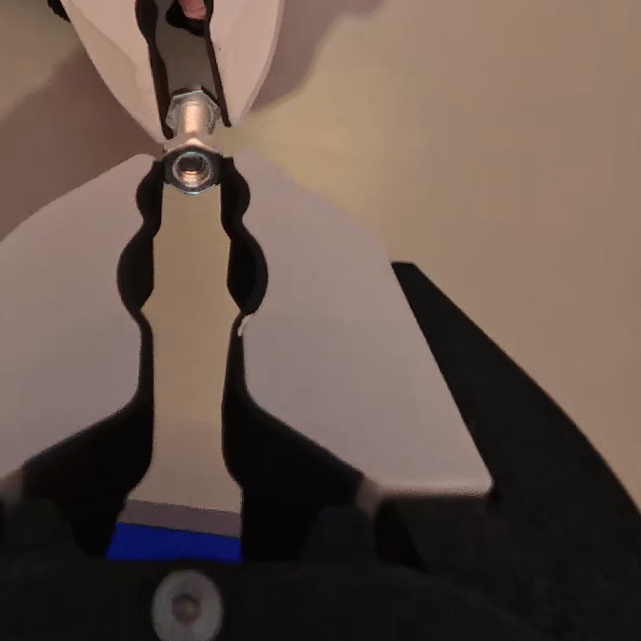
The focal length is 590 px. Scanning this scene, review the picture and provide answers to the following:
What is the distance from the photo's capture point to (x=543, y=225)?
40.0 cm

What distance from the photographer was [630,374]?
1.519 feet

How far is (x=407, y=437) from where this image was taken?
7.5 centimetres

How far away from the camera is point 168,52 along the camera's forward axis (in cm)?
32.6

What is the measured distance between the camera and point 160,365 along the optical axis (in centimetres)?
45.2

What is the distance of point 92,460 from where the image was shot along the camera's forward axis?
68 millimetres
